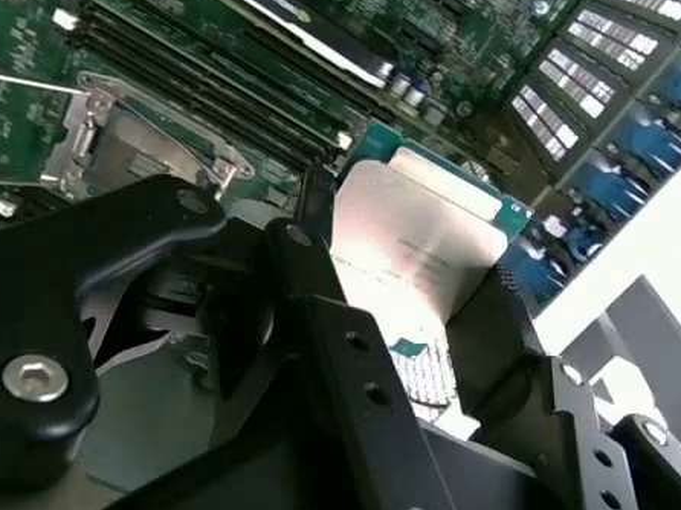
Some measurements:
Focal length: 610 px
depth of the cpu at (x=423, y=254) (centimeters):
15
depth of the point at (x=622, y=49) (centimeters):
23
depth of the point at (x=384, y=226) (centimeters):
14
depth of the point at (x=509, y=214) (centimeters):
15
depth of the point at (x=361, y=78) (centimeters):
25
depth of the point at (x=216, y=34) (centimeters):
31
